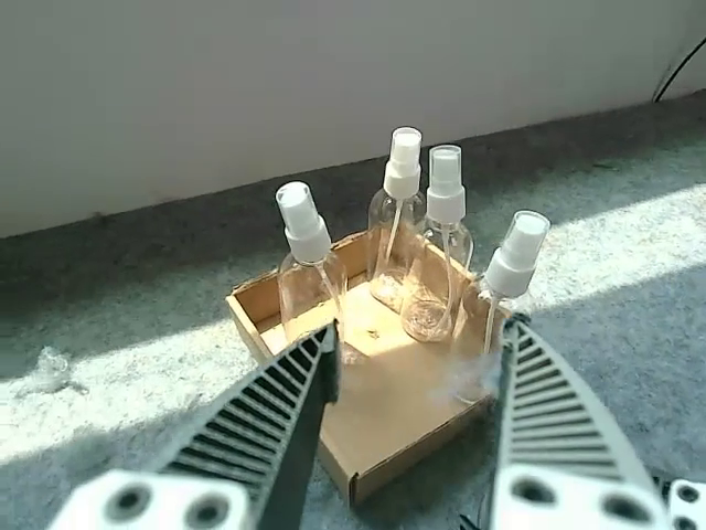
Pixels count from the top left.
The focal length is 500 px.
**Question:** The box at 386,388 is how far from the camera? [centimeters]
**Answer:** It's 33.4 centimeters away.

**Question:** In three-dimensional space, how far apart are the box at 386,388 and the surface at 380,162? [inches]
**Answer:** That's roughly 10.5 inches.

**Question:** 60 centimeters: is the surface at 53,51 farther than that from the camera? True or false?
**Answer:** false

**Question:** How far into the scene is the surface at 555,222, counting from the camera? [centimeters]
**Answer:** It's about 45.6 centimeters away.

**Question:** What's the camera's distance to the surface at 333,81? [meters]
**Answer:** Looks like 0.451 meters.

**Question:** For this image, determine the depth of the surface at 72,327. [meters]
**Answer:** 0.369 meters from the camera.

